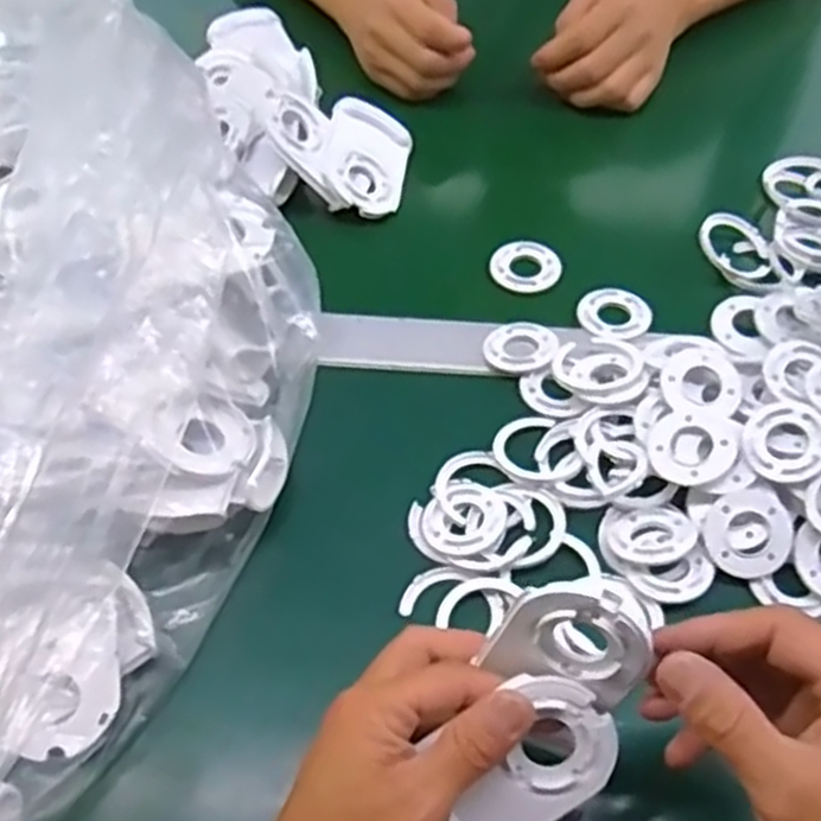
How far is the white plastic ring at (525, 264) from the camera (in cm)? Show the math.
Edge pixels: (488, 268), (563, 268)
Actual size ≈ 4.8 cm
Size in the image = 563 − 488 = 75 px
Focal length ≈ 910 px
Depth = focal length × actual size / size in the image = 910 × 4.8 / 75 = 58.2 cm
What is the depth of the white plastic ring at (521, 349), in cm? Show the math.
Edge pixels: (481, 349), (560, 349)
Actual size ≈ 4.7 cm
Size in the image = 560 − 481 = 79 px
Depth = focal length × actual size / size in the image = 910 × 4.7 / 79 = 54.1 cm
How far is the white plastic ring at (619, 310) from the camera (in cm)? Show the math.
Edge pixels: (576, 309), (652, 318)
Actual size ≈ 4.7 cm
Size in the image = √((652 − 576)² + (318 − 309)²) = 77 px
Depth = focal length × actual size / size in the image = 910 × 4.7 / 77 = 55.5 cm
